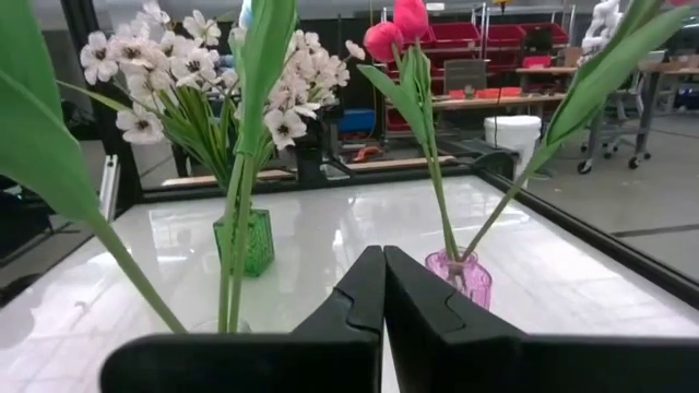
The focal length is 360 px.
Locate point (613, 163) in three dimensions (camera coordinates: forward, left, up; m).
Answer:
(3.539, -2.652, 0.354)

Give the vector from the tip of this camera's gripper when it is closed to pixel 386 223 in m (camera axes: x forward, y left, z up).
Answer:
(0.457, -0.045, -0.022)

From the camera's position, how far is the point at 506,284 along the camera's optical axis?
15.58 inches

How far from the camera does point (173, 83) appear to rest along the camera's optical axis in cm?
28.4

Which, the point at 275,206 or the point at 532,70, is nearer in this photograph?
the point at 275,206

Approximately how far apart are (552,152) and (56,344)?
45.3 cm

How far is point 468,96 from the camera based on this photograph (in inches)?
126.15

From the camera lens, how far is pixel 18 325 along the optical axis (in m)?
0.363

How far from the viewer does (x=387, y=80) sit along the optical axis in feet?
1.061

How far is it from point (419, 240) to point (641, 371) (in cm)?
47.7

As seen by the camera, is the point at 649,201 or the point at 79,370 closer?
the point at 79,370

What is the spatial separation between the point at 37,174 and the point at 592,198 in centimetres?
333.6

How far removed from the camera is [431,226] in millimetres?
545

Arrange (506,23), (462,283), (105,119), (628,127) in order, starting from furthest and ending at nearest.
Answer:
(506,23)
(628,127)
(105,119)
(462,283)

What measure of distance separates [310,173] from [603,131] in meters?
3.700

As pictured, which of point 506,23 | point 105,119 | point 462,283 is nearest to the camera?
point 462,283

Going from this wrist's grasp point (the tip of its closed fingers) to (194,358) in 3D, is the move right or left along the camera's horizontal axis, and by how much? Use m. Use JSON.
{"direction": "left", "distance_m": 0.026}

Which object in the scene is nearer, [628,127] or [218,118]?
[218,118]

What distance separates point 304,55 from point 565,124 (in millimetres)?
286

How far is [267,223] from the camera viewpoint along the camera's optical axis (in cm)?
44.7

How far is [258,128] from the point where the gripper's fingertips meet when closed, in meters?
0.104

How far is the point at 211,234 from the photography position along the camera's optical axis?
1.820 ft

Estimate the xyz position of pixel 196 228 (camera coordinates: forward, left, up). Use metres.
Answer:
(0.575, 0.254, -0.050)

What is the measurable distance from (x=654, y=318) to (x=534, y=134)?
9.189 ft

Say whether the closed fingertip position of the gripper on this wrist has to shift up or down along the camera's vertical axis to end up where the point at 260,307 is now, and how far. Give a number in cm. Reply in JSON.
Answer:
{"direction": "down", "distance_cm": 9.8}

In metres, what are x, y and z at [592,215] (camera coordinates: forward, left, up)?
(2.461, -1.696, -0.123)

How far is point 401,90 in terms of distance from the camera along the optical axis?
32.2 centimetres
